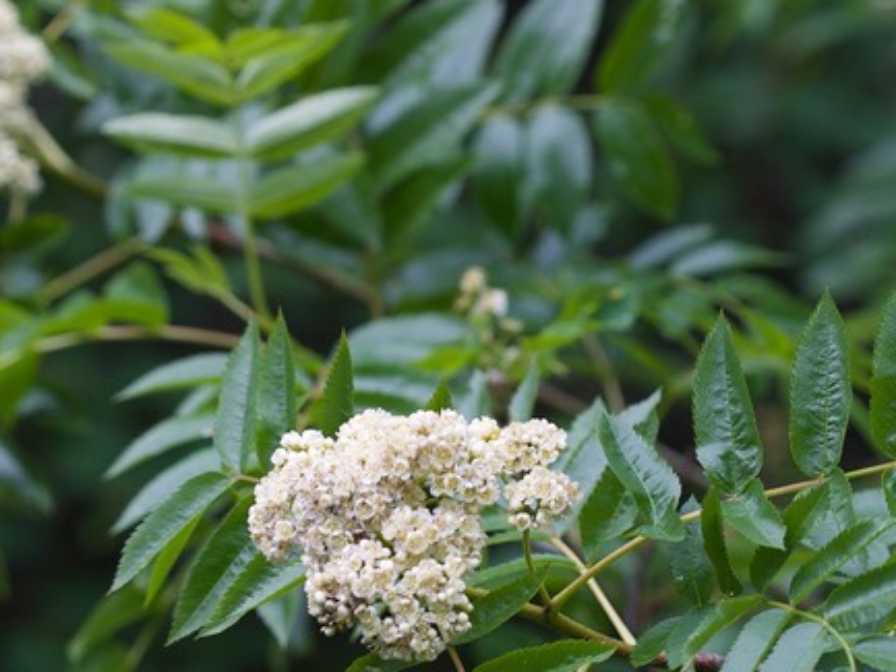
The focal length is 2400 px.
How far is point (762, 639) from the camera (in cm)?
60.5
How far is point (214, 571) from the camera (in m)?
0.646
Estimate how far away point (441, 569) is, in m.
0.608
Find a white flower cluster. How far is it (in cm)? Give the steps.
Pixel: (402, 517)
Opposite edges: (274, 559), (563, 443)
Span in the image = √((563 - 274)² + (559 - 443)²) = 311 px
Actual span ≈ 8.0 cm
Depth = focal length · actual span / span in the image = 2400 · 8.0 / 311 = 61.7 cm
